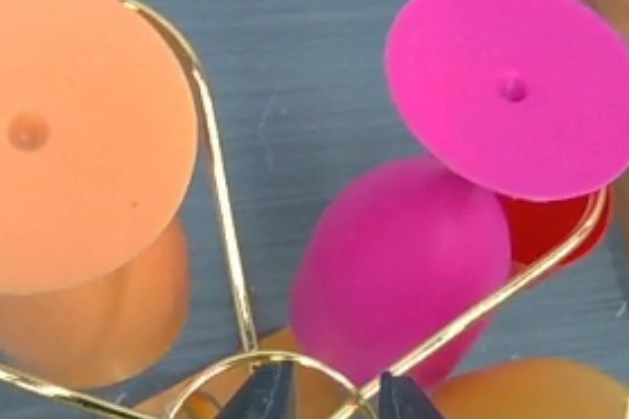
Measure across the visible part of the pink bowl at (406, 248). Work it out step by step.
Physical size ≈ 6.2 cm
Opposite edges: (340, 191), (440, 328)
Apparent size = √((440 − 340)² + (328 − 191)²) = 170 px
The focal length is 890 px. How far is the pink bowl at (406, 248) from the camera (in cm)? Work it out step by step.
Depth = focal length × physical size / apparent size = 890 × 6.2 / 170 = 32.5 cm
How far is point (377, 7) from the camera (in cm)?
62.8
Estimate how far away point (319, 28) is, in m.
0.613
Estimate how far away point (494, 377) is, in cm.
33.6
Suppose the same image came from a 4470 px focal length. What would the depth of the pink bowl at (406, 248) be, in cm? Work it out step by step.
Depth = focal length × physical size / apparent size = 4470 × 6.2 / 170 = 163.0 cm
